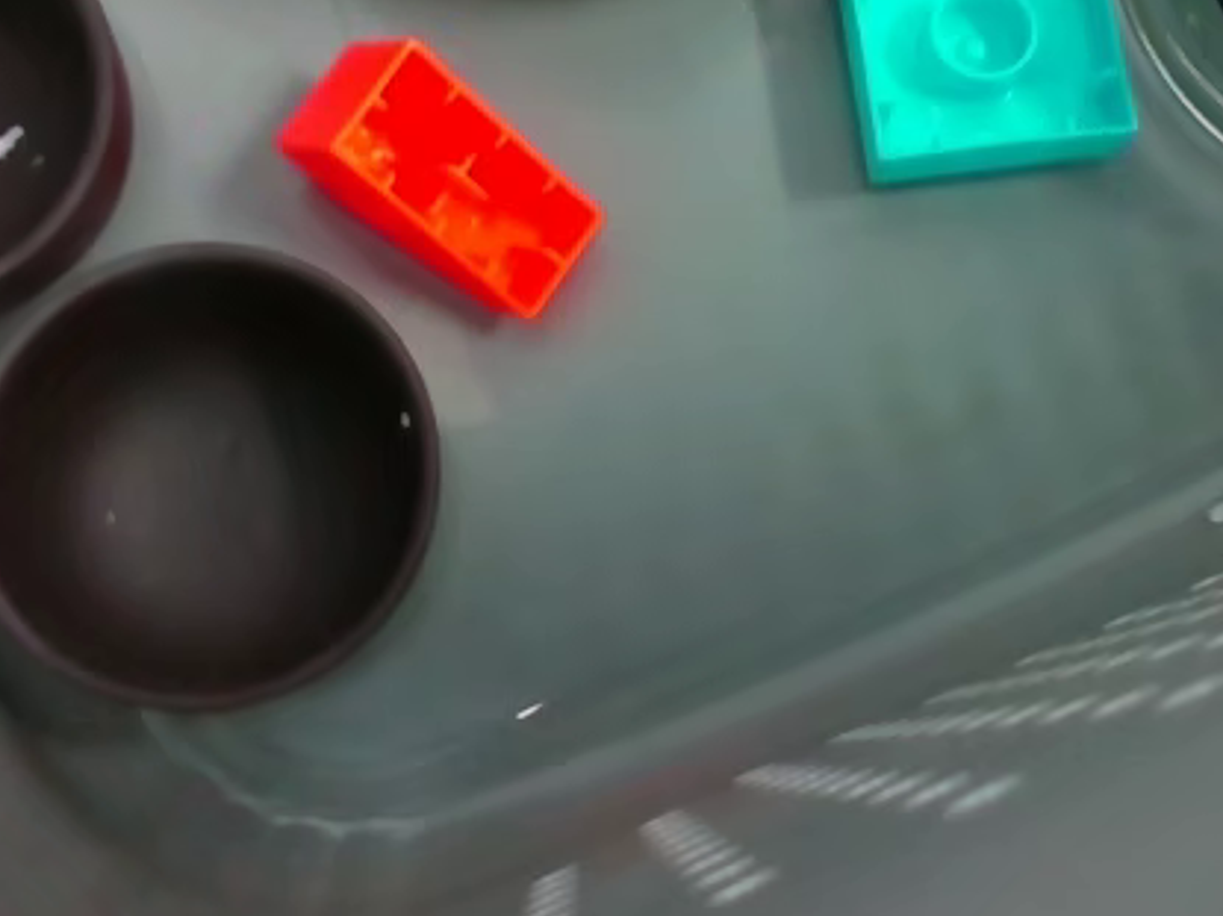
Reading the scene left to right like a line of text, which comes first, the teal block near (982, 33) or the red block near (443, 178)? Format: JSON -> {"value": "the red block"}
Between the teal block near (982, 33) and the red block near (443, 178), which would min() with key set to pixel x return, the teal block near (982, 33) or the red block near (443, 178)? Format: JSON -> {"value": "the red block"}
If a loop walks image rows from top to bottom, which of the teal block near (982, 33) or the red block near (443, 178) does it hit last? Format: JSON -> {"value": "the red block"}
